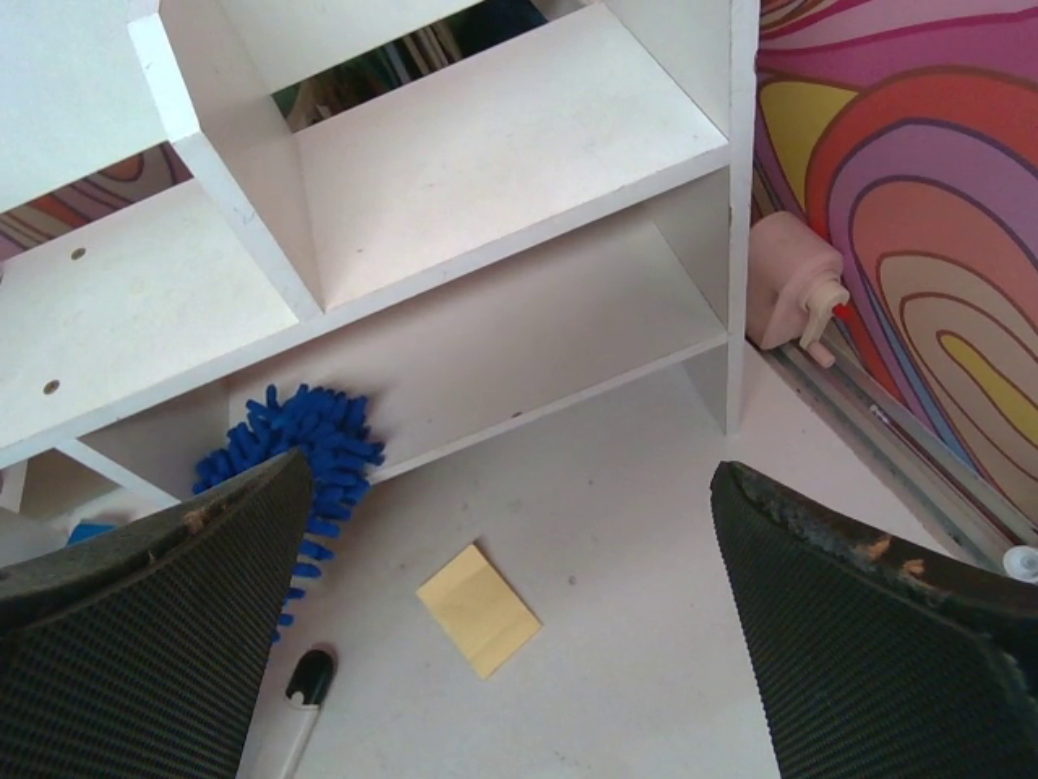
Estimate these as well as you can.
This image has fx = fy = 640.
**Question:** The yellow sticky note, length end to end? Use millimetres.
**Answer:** approx. 75 mm

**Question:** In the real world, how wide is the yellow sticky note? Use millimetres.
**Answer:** approx. 51 mm

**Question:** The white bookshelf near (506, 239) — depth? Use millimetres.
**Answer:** approx. 267 mm

